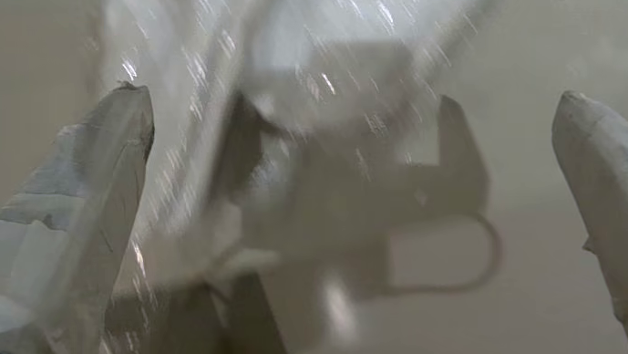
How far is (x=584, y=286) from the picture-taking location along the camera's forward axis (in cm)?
51.7

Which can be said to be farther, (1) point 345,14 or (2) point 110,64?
(2) point 110,64

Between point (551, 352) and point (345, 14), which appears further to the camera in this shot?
point (551, 352)

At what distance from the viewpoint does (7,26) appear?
1.281 feet

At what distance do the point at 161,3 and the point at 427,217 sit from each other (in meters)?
0.32

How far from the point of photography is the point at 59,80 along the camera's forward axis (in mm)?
386

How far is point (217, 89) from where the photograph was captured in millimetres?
307

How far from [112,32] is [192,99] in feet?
0.32

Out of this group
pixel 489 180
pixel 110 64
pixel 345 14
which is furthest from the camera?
pixel 489 180

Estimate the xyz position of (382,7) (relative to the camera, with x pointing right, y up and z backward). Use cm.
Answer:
(3.2, 8.2, -28.4)

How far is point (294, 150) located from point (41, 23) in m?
0.19

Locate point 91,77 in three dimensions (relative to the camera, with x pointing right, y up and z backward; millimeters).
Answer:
(-143, 64, -376)

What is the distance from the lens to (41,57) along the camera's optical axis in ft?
1.27

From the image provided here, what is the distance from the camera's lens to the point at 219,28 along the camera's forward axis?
0.960ft

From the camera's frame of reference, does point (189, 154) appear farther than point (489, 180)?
No

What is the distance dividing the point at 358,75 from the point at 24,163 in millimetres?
248

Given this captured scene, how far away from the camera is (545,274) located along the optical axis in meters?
0.53

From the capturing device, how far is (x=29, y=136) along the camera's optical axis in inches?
15.76

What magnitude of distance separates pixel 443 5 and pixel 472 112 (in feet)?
0.24

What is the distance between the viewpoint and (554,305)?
1.736ft

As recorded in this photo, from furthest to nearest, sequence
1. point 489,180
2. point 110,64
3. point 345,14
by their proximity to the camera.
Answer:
point 489,180
point 110,64
point 345,14

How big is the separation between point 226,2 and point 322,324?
1.313 ft

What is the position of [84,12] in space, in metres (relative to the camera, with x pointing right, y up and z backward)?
(-0.146, 0.104, -0.369)
